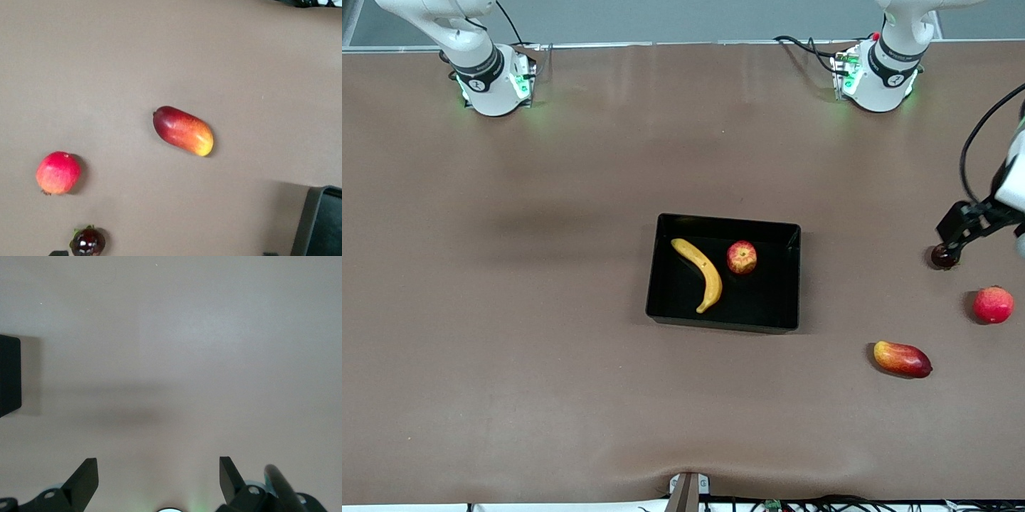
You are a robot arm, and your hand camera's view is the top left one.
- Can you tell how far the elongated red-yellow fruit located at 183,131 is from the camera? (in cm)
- ~56.9 cm
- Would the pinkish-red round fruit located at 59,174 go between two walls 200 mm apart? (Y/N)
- Y
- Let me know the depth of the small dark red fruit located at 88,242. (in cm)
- ~59.2 cm
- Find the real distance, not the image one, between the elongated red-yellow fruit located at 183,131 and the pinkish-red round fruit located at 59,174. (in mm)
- ~236 mm
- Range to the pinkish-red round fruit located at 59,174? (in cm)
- ~58.2 cm
